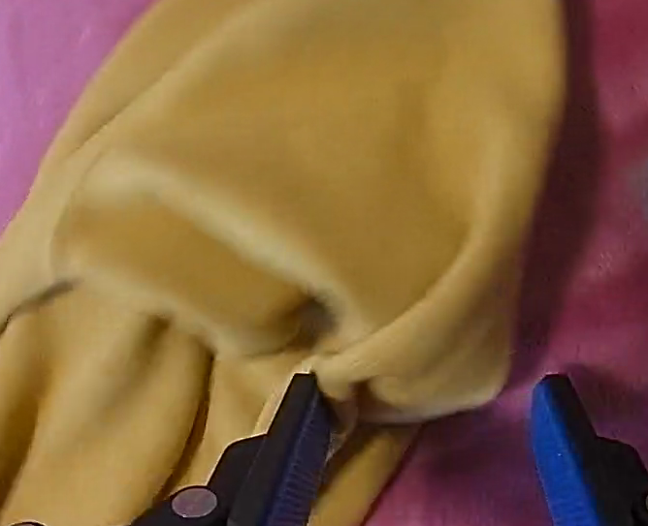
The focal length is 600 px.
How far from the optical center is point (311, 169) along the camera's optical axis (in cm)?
13.5

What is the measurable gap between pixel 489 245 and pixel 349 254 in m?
0.030

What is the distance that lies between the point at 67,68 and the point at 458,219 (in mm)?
260

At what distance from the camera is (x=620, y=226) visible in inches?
4.85

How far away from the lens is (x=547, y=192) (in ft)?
0.442

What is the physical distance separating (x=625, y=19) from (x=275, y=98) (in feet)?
0.298

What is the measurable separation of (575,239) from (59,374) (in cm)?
16.3

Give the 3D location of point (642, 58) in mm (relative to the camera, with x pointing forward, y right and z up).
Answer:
(123, 76, 50)

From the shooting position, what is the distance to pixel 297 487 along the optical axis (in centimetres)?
9.7

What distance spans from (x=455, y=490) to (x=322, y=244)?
7.1cm

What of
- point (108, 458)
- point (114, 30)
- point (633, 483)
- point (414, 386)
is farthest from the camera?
point (114, 30)

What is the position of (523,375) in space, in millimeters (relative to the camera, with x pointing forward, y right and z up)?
(133, 46, -27)

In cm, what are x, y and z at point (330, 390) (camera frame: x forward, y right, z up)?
(12.2, 0.1, -2.7)

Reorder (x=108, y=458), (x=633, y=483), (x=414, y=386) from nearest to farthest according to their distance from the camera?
(x=633, y=483) < (x=414, y=386) < (x=108, y=458)

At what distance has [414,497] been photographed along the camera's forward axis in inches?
5.77

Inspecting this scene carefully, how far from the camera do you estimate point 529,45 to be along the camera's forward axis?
12.9cm

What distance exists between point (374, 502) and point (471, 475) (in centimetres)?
3.0

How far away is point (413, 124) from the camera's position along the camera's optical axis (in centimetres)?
13.7

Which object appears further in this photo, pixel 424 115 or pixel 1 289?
pixel 1 289

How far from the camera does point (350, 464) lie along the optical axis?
0.145 m

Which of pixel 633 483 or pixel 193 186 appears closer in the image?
pixel 633 483

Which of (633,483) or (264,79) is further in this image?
(264,79)

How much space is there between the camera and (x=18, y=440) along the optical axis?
7.55 inches
